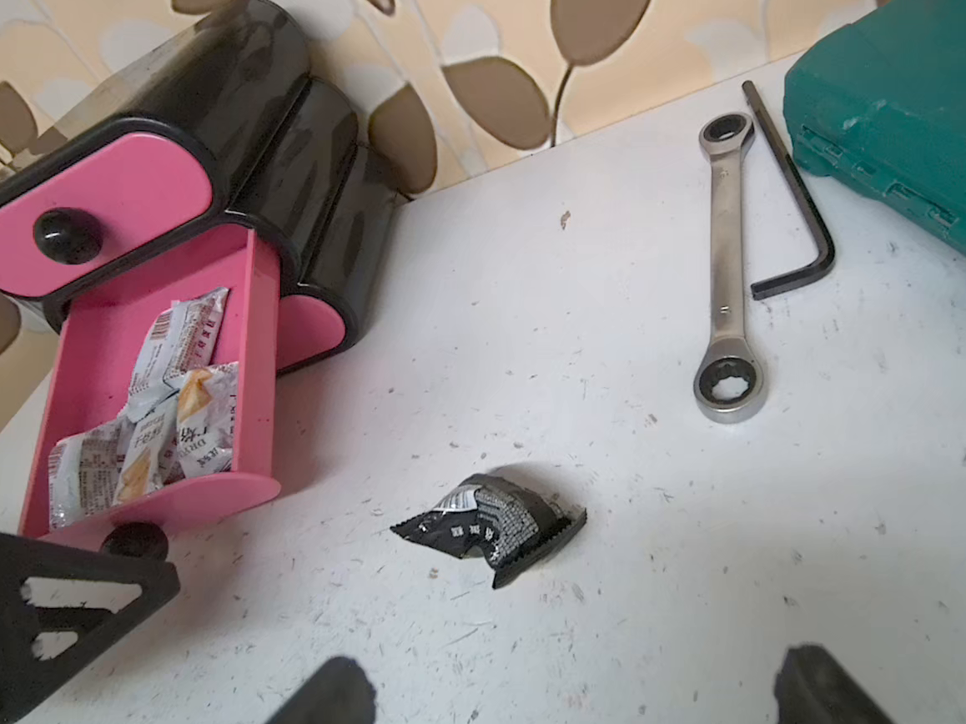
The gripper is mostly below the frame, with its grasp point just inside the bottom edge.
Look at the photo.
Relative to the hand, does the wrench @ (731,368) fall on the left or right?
right
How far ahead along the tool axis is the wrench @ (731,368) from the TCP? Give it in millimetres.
183 millimetres
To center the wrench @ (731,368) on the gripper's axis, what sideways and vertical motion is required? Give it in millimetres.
right 80 millimetres, down 33 millimetres
